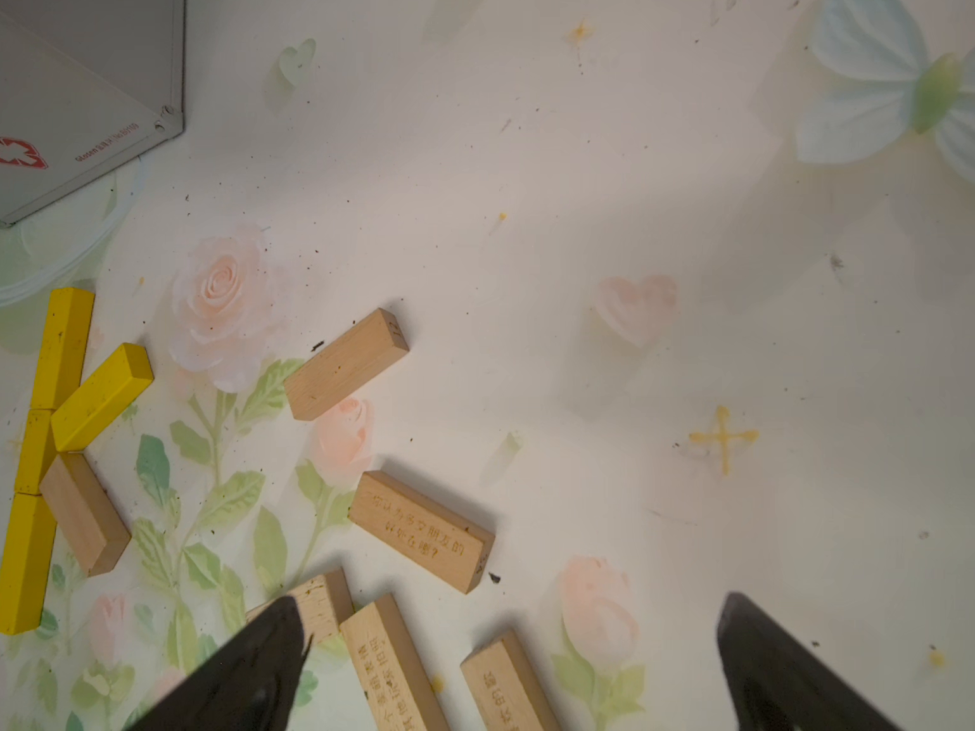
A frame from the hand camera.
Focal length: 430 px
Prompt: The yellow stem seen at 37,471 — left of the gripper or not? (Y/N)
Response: Y

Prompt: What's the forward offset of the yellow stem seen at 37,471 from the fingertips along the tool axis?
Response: 191 mm forward.

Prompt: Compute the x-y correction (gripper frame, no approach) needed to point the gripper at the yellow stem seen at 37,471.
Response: 362 mm left; 122 mm down.

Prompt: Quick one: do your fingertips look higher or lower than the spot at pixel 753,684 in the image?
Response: Higher.

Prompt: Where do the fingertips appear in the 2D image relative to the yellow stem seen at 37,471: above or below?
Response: Below.

